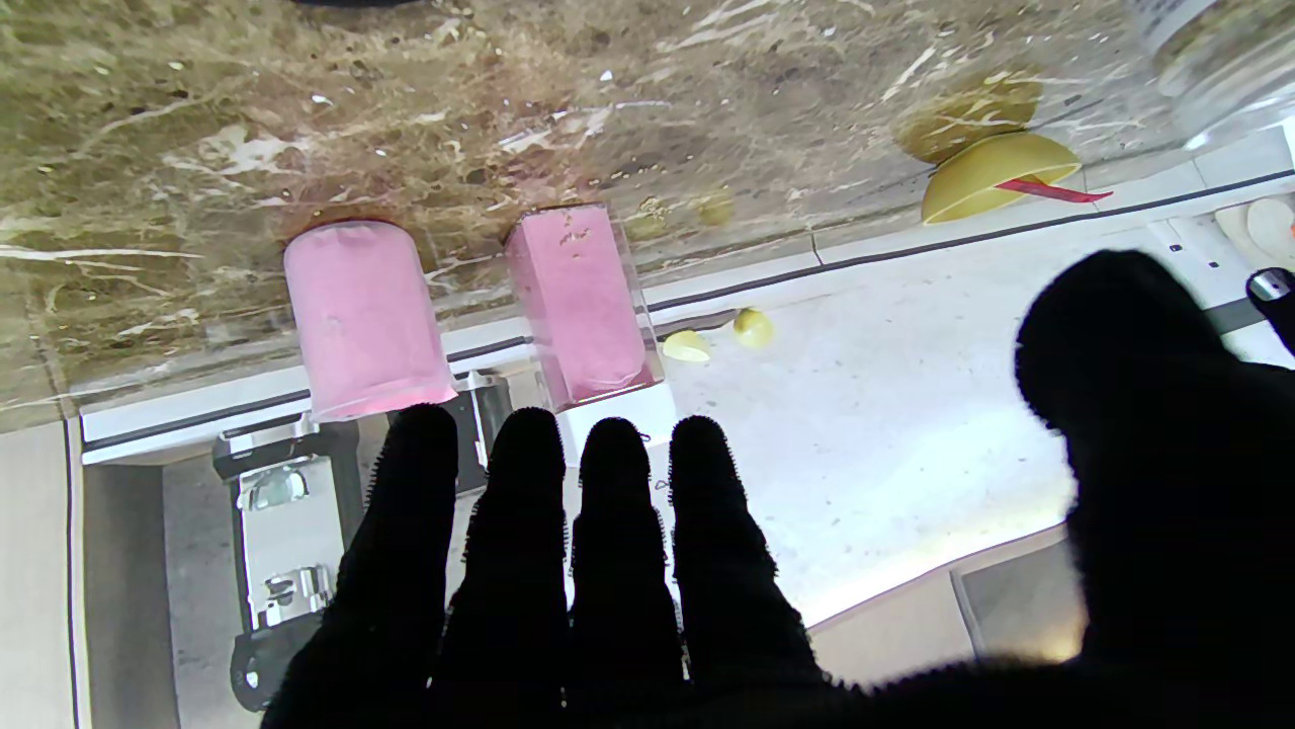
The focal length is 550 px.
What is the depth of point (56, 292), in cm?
22.7
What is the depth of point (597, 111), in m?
0.21
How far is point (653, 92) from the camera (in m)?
0.21
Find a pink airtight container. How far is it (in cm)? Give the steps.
Pixel: (357, 287)
Edges: (348, 222), (386, 411)
Apparent size = sqrt((386 - 348)^2 + (411 - 222)^2) = 193 px
True size ≈ 8.3 cm
Depth = focal length * true size / apparent size = 550 * 8.3 / 193 = 23.7 cm
